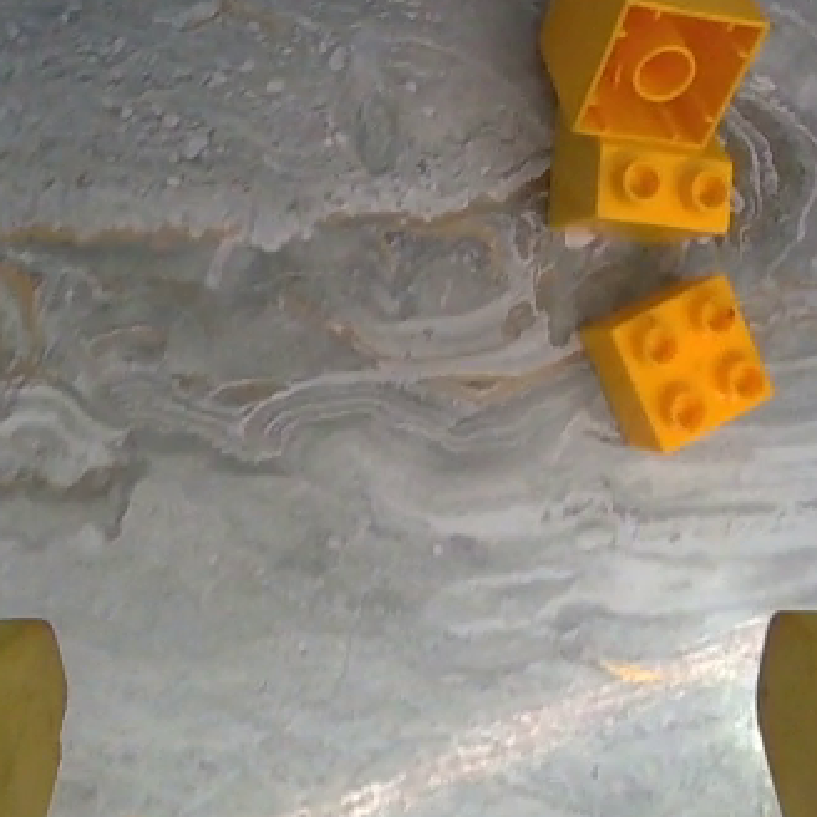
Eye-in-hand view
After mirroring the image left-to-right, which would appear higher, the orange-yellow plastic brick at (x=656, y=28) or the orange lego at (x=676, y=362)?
the orange-yellow plastic brick
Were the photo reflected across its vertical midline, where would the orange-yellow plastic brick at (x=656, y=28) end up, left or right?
left
